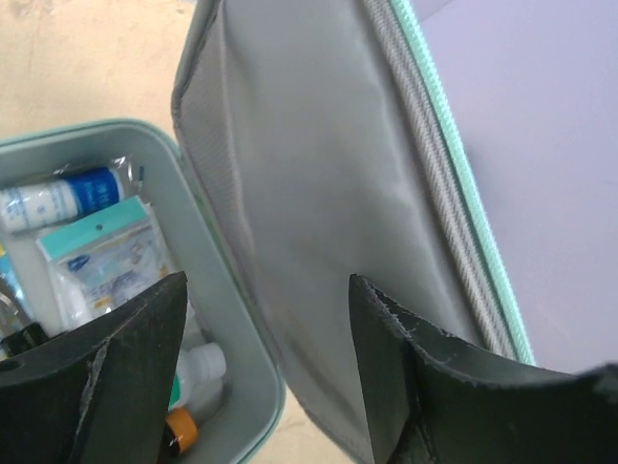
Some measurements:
With respect to the fingers, the white bottle at [201, 364] is located on the left.
Moving straight along its axis, the tool tip reaches the level of the white bottle at [201, 364] after 45 mm.
The gap between the jaw tips and the small brown bottle at [180, 431] is about 210 mm.
